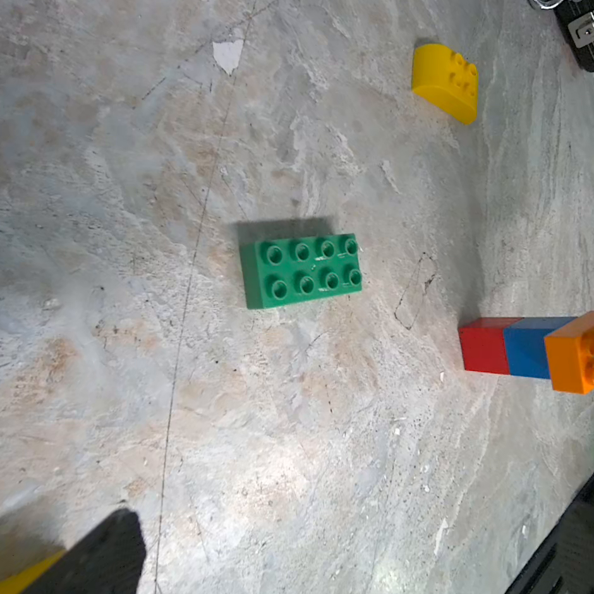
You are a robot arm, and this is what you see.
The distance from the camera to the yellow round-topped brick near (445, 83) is 30.7 centimetres.
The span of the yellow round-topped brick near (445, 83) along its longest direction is 5.7 centimetres.
